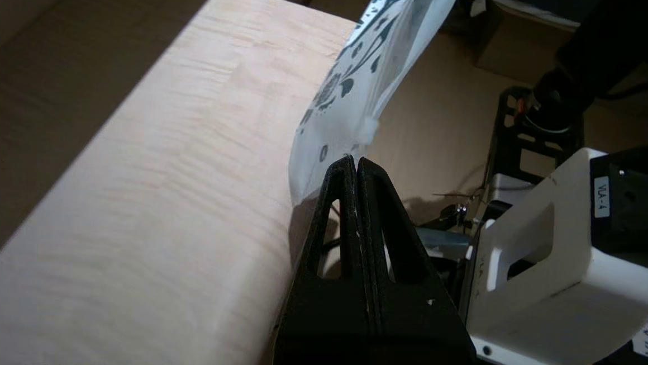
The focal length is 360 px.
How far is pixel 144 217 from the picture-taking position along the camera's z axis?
0.30m

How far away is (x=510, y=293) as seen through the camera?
39.5cm

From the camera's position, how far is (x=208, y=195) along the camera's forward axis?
1.042ft

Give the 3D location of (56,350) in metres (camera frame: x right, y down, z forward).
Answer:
(-0.186, 0.116, 0.249)

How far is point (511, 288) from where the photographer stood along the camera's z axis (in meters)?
0.40

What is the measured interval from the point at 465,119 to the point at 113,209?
1390 mm

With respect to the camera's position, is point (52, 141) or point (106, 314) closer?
point (106, 314)

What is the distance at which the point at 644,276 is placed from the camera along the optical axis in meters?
0.28

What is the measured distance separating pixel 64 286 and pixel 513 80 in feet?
5.67

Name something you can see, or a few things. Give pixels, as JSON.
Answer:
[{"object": "bag", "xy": [368, 70]}]

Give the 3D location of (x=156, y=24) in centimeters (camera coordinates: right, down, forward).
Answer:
(-19.3, -18.3, 41.4)

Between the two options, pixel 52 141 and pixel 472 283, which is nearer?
pixel 52 141

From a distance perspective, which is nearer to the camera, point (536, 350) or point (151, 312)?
point (151, 312)

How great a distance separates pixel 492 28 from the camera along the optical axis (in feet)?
4.75

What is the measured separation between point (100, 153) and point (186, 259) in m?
0.13

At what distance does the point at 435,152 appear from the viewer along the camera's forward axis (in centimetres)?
134.9

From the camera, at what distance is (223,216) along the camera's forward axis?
310mm

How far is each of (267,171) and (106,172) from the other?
0.14 metres
